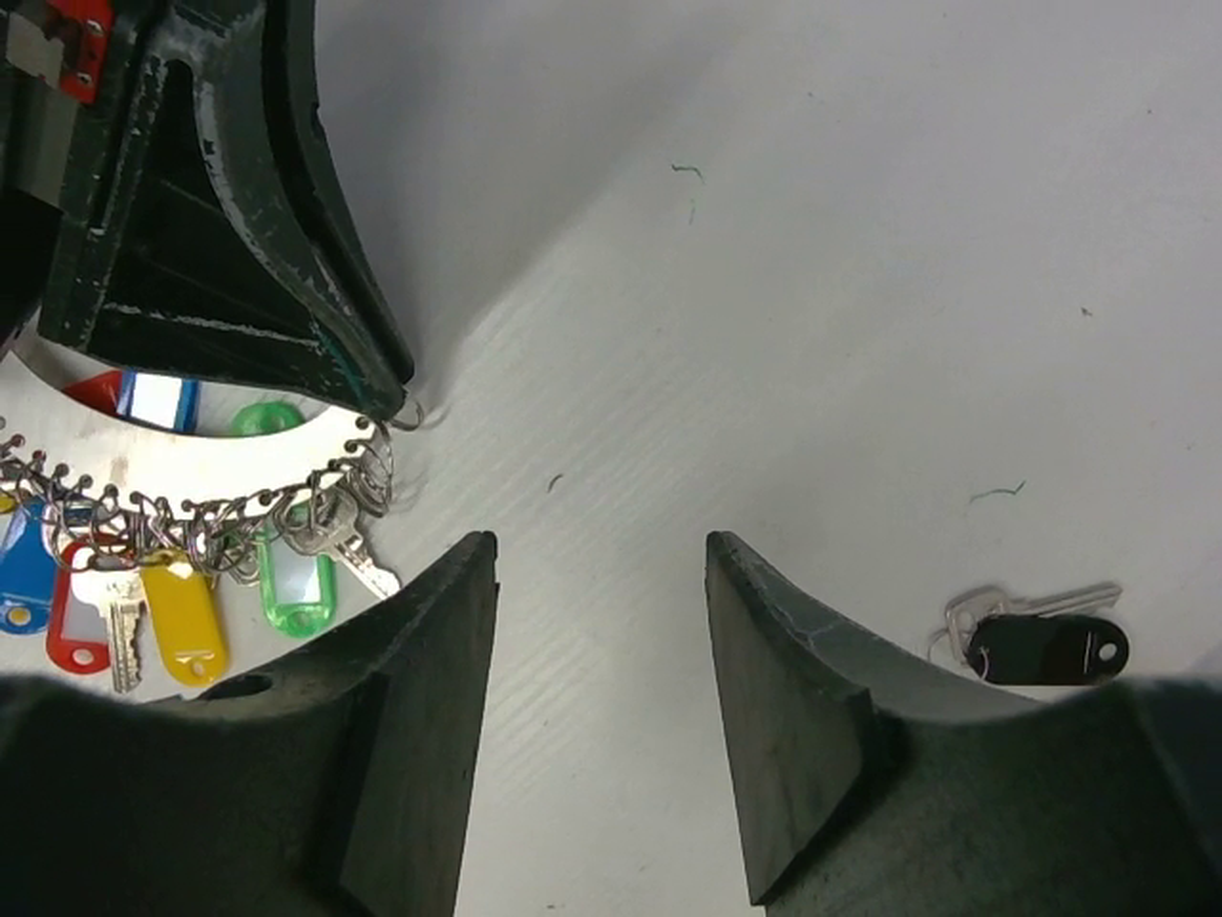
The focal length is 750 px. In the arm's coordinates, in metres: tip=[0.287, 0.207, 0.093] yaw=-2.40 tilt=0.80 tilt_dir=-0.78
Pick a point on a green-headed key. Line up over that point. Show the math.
Green-headed key: at (294, 583)
Going straight down, the gripper lands at: (618, 491)
Gap right in the image ≈ -0.106 m
Gap up in the image ≈ -0.031 m
Image right, in the arm's axes = (cos(yaw), sin(yaw)) = (cos(-2.40), sin(-2.40)) = (-0.737, -0.675)
Image up, in the arm's axes = (-sin(yaw), cos(yaw)) = (0.675, -0.737)
Move = gap right * image right + gap up * image up = -0.106 * (-0.737, -0.675) + (-0.031) * (0.675, -0.737) = (0.057, 0.094) m
Goal = tip + move = (0.287, 0.207) + (0.057, 0.094) = (0.344, 0.301) m
Length of the move = sqrt(0.057^2 + 0.094^2) = 0.110 m
Lined up before the move (within 0.02 m)? 0.110 >= 0.02, so no
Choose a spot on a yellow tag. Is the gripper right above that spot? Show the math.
Yellow tag: at (184, 616)
Going straight down, the gripper lands at: (618, 491)
Gap right in the image ≈ -0.141 m
Gap up in the image ≈ -0.042 m
Image right, in the arm's axes = (cos(yaw), sin(yaw)) = (cos(-2.40), sin(-2.40)) = (-0.737, -0.675)
Image up, in the arm's axes = (-sin(yaw), cos(yaw)) = (0.675, -0.737)
Move = gap right * image right + gap up * image up = -0.141 * (-0.737, -0.675) + (-0.042) * (0.675, -0.737) = (0.076, 0.126) m
Goal = tip + move = (0.287, 0.207) + (0.076, 0.126) = (0.363, 0.333) m
Length of the move = sqrt(0.076^2 + 0.126^2) = 0.147 m
Lined up (within 0.02 m)? 0.147 >= 0.02, so no
